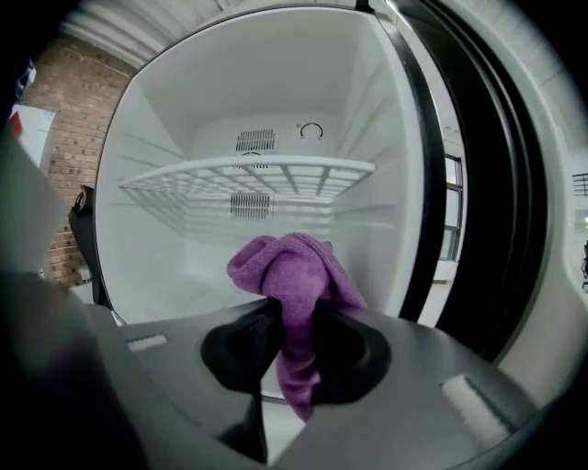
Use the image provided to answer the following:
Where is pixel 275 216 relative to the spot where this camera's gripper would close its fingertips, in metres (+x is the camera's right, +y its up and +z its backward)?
(-0.036, 0.086, -0.167)

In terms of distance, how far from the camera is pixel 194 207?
11.33 inches

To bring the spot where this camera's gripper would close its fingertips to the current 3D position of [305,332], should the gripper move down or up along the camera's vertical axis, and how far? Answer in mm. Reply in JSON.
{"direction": "down", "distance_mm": 22}

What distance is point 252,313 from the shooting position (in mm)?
74

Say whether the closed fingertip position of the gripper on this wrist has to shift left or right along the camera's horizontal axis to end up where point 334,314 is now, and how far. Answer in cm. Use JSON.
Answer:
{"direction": "right", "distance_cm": 3.1}

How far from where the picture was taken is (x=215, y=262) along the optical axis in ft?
0.970

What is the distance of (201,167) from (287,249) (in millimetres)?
104

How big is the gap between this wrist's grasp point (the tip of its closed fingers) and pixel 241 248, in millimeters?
214

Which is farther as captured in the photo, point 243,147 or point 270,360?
point 243,147

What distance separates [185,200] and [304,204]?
0.936 feet

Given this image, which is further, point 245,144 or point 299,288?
point 245,144

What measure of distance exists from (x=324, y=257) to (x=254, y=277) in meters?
0.054

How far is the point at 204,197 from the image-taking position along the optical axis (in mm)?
284

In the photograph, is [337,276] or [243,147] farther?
[243,147]

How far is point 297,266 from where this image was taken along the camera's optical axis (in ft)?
0.309

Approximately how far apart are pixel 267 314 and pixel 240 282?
0.114 feet

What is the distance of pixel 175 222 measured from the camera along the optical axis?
256mm

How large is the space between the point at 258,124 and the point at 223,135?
0.088 metres

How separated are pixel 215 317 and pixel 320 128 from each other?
1.074 ft

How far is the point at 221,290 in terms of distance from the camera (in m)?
0.288

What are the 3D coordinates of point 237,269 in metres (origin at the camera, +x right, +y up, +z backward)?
(-0.046, -0.029, -0.100)

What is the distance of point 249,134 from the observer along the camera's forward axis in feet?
0.844

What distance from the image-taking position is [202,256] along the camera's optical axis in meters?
0.297

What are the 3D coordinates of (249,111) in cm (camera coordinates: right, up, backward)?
(-10.0, 25.7, -23.0)

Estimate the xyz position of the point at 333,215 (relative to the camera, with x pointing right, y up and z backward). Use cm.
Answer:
(6.7, 3.1, -24.3)
